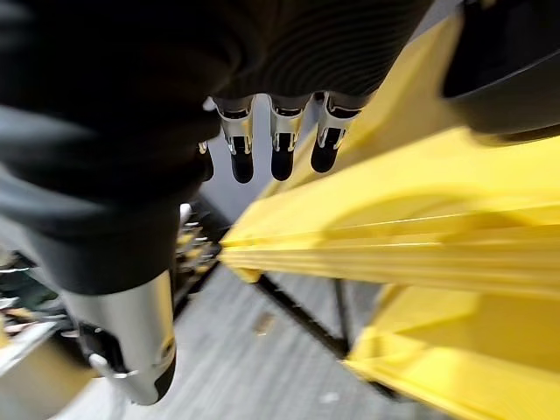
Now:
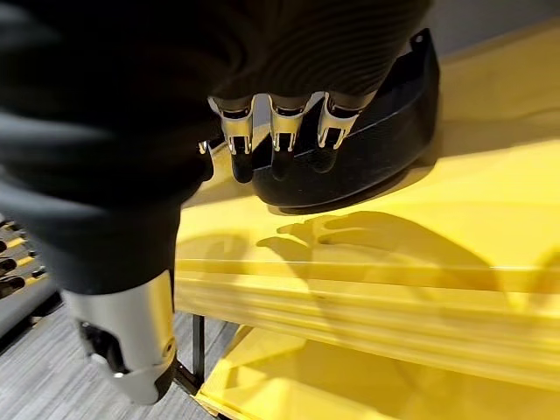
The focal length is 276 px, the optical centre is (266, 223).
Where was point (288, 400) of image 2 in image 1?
[461, 370]
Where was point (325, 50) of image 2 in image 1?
on the gripper
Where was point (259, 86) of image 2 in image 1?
on the gripper
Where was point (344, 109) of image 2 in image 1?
on the gripper
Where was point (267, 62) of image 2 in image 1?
on the gripper
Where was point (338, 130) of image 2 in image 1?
on the gripper
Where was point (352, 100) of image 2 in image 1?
on the gripper
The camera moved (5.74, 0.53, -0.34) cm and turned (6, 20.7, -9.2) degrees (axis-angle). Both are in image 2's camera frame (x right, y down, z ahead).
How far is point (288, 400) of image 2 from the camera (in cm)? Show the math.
Same point in image 1: (461, 370)
Lens distortion: small
With the camera's turn undone = (461, 370) rotated by (-6, -20.7, 9.2) degrees = (321, 403)
Shift in x = 321 - 288 = 33 px
Pixels from centre = 321 - 266 = 55 px
Depth = (focal length * move right - pixels from centre * move ahead) / shift = (276 * 5.74 - 55 * (-0.34)) / 33 = (1584.24 - (-18.7)) / 33 = 1602.94 / 33 = 48.6 cm
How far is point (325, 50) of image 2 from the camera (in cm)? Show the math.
Same point in image 1: it moves with the camera, so can't triangulate
Depth ≈ 6.9 cm
